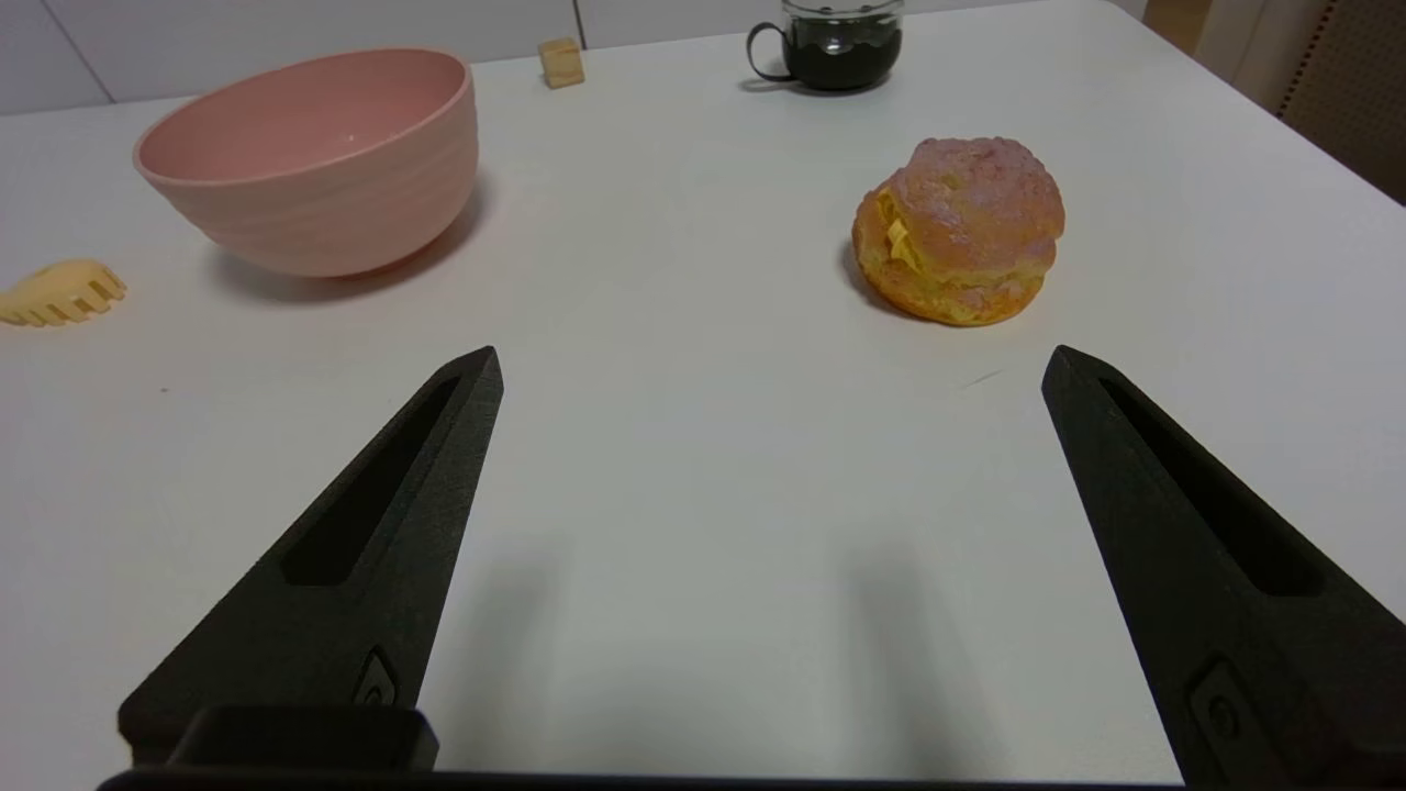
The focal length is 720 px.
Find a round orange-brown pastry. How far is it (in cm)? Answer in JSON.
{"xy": [959, 223], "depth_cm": 25.3}
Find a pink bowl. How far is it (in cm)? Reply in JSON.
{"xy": [368, 155], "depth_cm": 28.2}
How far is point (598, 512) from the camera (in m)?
0.232
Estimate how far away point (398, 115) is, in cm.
39.2
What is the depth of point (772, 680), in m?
0.186
